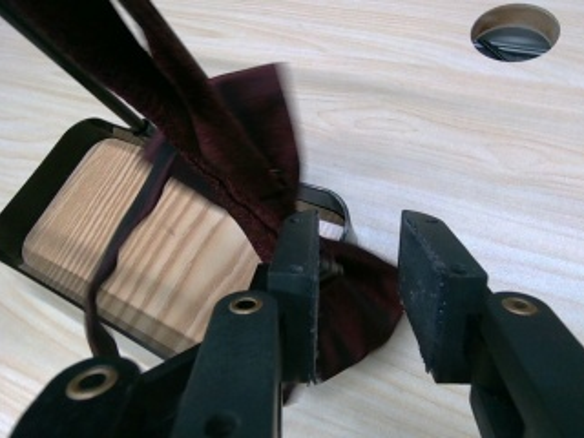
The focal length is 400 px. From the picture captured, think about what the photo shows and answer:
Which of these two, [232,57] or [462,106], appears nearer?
[462,106]

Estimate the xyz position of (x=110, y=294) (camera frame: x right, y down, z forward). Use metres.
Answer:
(-0.099, 0.042, 0.226)

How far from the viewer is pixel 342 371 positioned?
173mm

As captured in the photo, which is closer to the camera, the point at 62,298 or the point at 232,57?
the point at 62,298

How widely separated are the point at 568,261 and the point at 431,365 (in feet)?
0.428

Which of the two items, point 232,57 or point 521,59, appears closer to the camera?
point 521,59

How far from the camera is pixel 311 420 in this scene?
0.173 metres

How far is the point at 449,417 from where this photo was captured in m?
0.157

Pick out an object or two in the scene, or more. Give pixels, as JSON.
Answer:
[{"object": "dark maroon fabric strap", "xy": [241, 154]}]

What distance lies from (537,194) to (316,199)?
0.364 ft

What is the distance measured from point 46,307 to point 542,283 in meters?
0.268

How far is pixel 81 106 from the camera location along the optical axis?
32.1 cm

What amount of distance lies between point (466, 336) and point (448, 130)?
165mm

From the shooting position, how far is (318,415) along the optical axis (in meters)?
0.173

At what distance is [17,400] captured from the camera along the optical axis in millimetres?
224

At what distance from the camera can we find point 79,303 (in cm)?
23.0

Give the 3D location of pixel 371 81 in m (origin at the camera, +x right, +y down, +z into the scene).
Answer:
(0.050, -0.086, 0.243)

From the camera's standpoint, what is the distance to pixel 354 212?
0.686 feet
